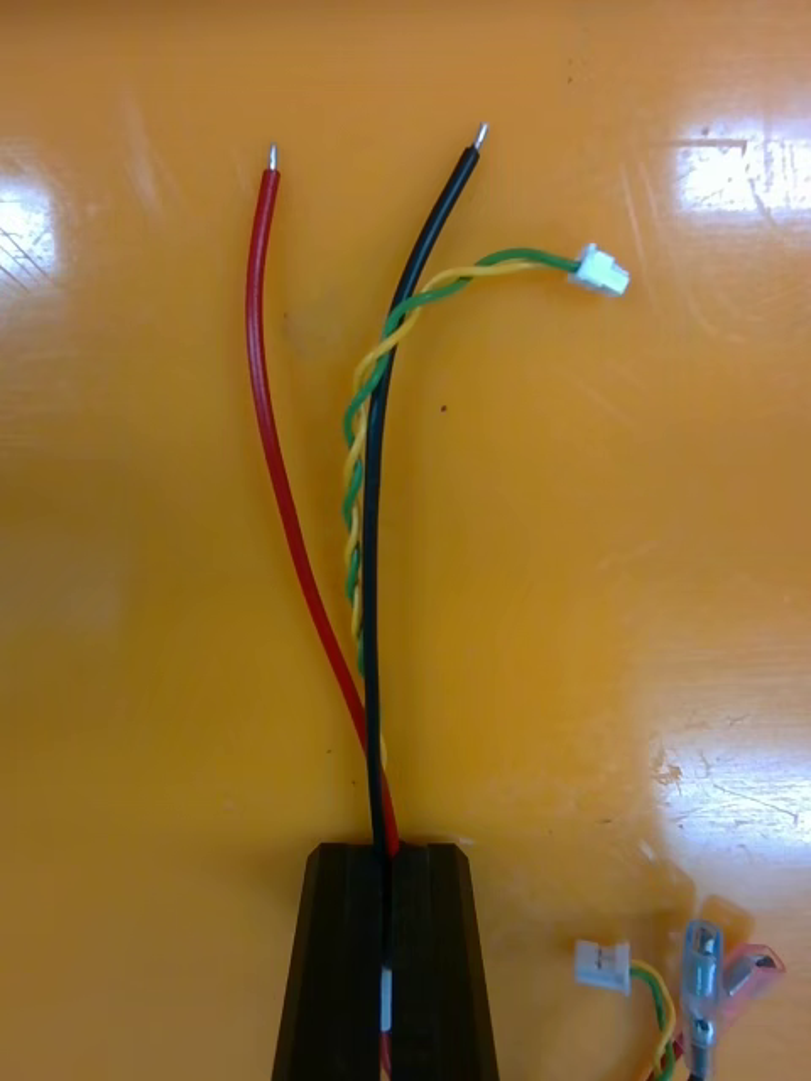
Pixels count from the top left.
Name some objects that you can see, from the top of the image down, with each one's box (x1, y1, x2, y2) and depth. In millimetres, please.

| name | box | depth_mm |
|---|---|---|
| black wire | [362, 145, 480, 858] | 73 |
| red wire | [245, 169, 399, 856] | 75 |
| white plastic connector | [569, 243, 630, 297] | 75 |
| twisted green yellow cable | [341, 248, 580, 674] | 79 |
| blue crimp connector | [681, 921, 723, 1081] | 100 |
| white plastic connector | [574, 941, 630, 995] | 101 |

